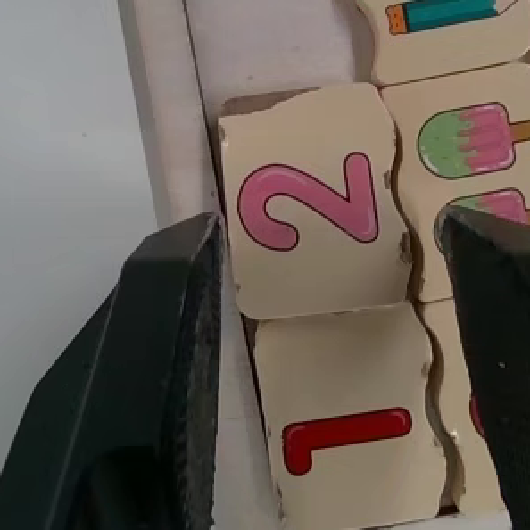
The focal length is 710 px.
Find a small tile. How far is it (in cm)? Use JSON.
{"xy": [316, 232], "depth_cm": 11.3}
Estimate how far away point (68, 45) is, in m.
0.118
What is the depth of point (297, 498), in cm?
11.5
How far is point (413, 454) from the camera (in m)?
0.115
